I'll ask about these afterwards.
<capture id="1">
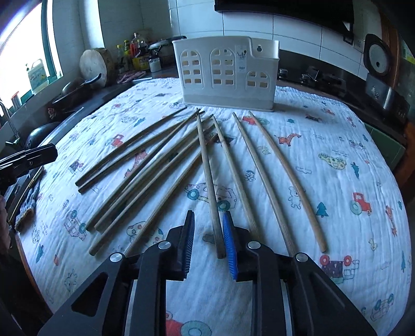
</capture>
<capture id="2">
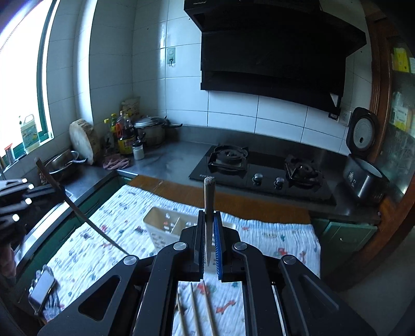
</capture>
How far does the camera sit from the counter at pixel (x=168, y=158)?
92.4 cm
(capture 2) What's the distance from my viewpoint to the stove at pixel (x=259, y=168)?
84.5 cm
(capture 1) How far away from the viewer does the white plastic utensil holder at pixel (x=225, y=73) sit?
23.8 cm
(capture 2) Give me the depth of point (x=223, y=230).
10.2 cm
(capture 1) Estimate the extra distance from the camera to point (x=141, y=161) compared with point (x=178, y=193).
3.0 cm
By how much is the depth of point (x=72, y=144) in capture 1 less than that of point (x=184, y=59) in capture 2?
59.6 cm
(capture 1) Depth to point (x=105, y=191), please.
16.9 cm
